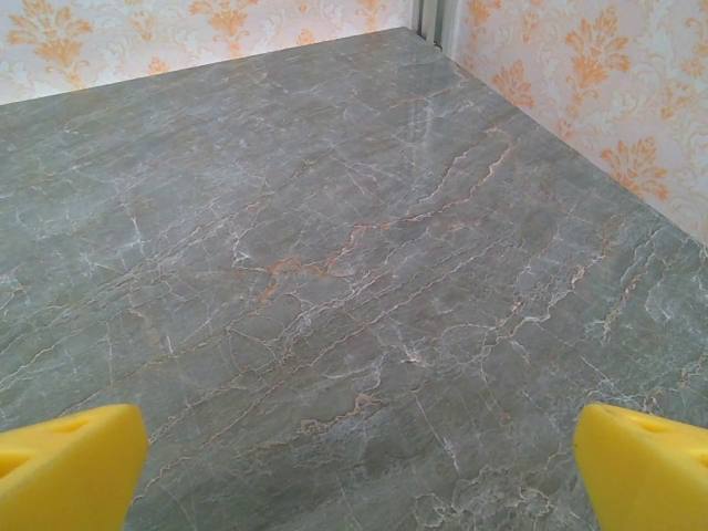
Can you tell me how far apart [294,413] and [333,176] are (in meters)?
0.150

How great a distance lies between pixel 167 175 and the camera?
0.273m

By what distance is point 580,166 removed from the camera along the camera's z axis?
0.267m

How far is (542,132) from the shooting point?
294 millimetres

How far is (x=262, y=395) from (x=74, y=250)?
14.1 centimetres

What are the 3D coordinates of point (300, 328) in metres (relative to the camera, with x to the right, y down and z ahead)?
(-0.026, 0.030, 0.193)

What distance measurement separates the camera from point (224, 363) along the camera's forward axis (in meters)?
0.183

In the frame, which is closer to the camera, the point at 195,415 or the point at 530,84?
the point at 195,415

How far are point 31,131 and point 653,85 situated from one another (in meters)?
0.431

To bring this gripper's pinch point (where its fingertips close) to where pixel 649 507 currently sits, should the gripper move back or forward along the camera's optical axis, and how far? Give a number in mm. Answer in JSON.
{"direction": "back", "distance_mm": 22}

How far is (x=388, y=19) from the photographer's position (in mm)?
447

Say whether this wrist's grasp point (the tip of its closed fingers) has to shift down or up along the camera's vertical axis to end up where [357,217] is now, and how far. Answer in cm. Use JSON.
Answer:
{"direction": "up", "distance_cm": 6.0}

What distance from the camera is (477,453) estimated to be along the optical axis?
156mm

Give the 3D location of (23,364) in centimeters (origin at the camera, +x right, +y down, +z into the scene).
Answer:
(-14.4, 4.4, 18.4)

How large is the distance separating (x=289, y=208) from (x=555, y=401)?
16.5cm

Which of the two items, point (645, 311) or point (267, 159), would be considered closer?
point (645, 311)

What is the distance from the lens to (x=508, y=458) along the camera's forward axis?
0.505ft

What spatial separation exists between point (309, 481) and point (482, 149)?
0.730 ft

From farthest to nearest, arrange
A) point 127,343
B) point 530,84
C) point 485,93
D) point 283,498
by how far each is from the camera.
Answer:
point 530,84 > point 485,93 > point 127,343 > point 283,498

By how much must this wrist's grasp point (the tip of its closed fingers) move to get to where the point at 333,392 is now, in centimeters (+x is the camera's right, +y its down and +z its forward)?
(-1.0, 1.7, 8.0)

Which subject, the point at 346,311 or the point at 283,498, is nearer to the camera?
the point at 283,498

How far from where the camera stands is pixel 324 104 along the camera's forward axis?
1.078ft

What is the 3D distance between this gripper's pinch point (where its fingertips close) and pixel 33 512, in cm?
5.7

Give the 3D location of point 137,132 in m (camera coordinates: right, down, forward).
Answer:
(-0.159, -0.094, 0.310)

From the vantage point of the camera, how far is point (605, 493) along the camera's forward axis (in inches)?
3.28

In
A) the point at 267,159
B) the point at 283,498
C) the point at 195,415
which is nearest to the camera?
the point at 283,498

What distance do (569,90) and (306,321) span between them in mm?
282
